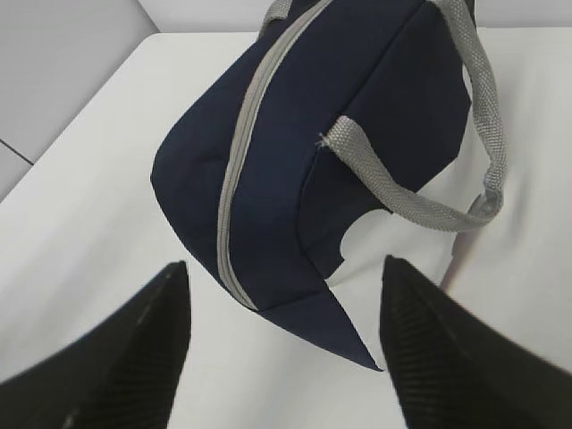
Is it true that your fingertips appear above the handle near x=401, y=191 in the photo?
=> No.
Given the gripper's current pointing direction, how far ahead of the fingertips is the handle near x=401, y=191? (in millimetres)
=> I'd say 116 mm.
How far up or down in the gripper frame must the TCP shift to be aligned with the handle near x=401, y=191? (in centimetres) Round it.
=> It's 2 cm down.
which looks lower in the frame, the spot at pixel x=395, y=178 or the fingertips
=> In the frame, the fingertips appear lower than the spot at pixel x=395, y=178.
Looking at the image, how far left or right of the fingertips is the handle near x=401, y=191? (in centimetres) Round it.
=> Maybe 7 cm to the right.
